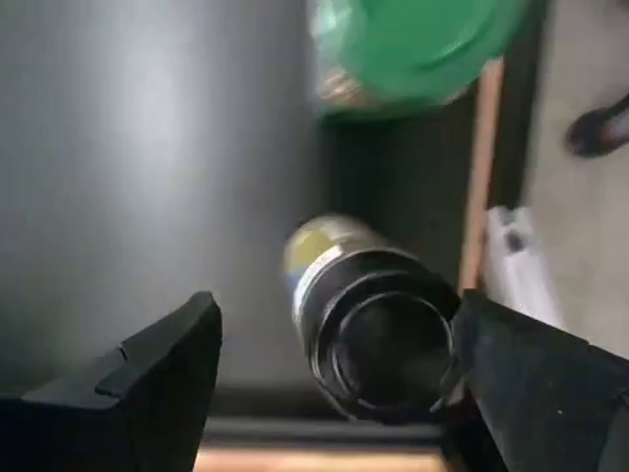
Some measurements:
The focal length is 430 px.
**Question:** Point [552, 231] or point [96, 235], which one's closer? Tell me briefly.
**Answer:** Looks like point [96, 235].

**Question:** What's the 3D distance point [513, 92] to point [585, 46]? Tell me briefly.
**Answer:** Roughly 42.9 inches in a straight line.

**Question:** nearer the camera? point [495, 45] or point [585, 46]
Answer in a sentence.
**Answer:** It's point [495, 45].

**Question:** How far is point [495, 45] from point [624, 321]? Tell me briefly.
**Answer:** About 55.6 inches, straight-line.

